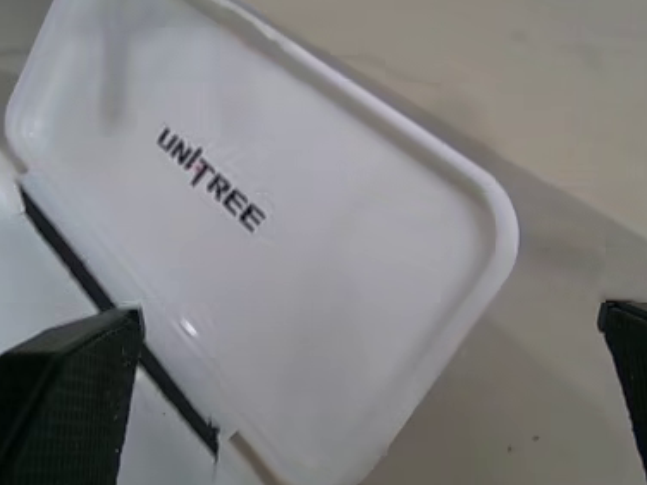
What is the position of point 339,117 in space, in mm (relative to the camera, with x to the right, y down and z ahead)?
(3, -23, 128)

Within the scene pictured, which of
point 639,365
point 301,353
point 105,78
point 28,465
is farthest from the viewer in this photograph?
point 105,78

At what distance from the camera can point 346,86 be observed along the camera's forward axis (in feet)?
0.412

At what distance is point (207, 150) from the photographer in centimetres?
14.8

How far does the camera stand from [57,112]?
0.182 m

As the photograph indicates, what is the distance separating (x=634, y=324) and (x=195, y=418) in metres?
0.081

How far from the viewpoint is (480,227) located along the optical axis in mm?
106

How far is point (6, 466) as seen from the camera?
60mm

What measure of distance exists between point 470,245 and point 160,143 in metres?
0.082

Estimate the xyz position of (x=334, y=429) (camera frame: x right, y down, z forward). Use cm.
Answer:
(0.2, 3.2, 11.6)

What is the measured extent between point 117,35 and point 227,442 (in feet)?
0.349

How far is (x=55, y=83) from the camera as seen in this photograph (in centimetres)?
18.3

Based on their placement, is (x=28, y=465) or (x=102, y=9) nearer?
(x=28, y=465)

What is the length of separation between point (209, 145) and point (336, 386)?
0.202 ft

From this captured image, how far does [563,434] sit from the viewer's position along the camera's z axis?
0.136 metres

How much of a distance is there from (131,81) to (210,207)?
0.044 m

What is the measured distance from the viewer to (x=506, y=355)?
5.89 inches

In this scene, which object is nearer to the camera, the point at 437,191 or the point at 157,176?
the point at 437,191

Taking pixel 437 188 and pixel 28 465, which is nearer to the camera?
pixel 28 465

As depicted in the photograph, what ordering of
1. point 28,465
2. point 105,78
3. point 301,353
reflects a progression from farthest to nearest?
point 105,78 > point 301,353 > point 28,465

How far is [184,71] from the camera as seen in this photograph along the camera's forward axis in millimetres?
156

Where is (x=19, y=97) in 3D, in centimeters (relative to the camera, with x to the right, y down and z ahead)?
(-8.2, -3.9, 18.6)
